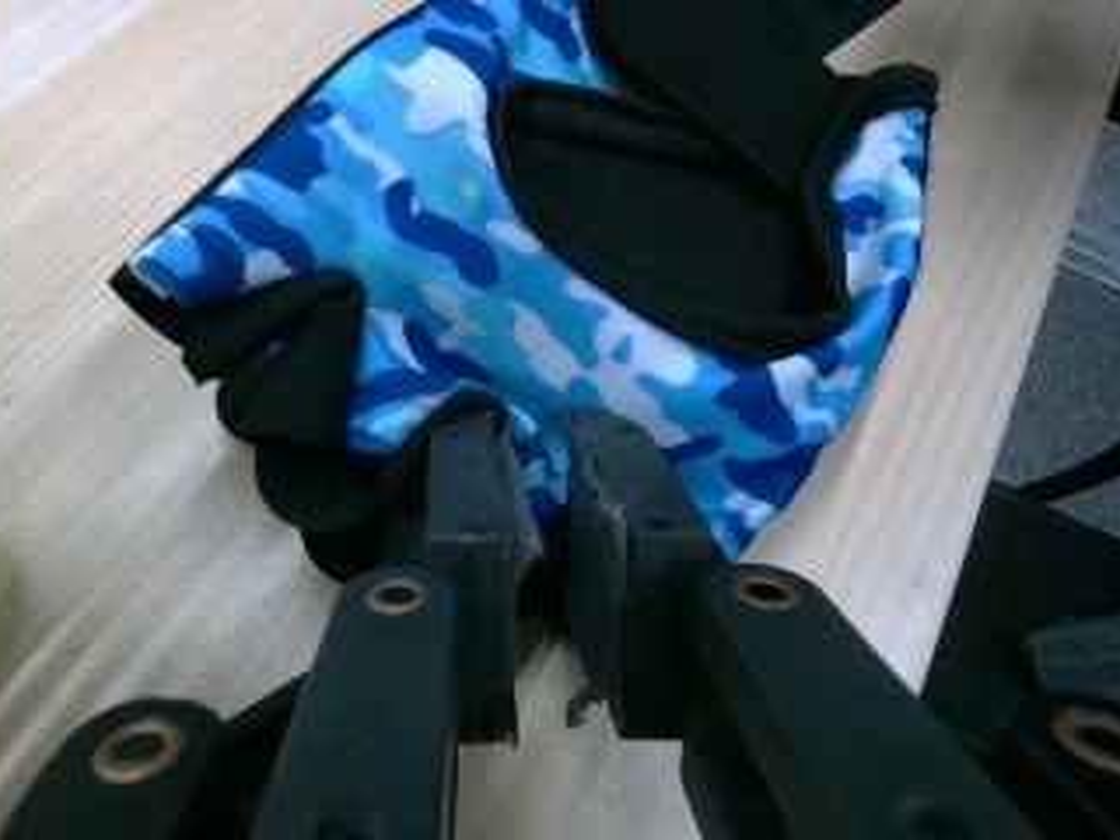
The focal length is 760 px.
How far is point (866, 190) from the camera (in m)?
0.103
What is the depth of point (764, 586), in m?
0.069
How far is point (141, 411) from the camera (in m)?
0.121
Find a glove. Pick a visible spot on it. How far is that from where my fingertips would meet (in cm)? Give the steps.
Where the fingertips would meet: at (537, 470), depth ≈ 11.4 cm
Glove: at (572, 211), depth ≈ 9.8 cm
Ahead = object depth − fingertip depth = 9.8 − 11.4 = -1.6 cm
Right of the fingertips ≈ 0.3 cm
Down from the fingertips ≈ -3.4 cm
Straight-line distance = √(ahead² + right² + down²) = √((-1.6)² + 0.3² + (-3.4)²) = 3.8 cm
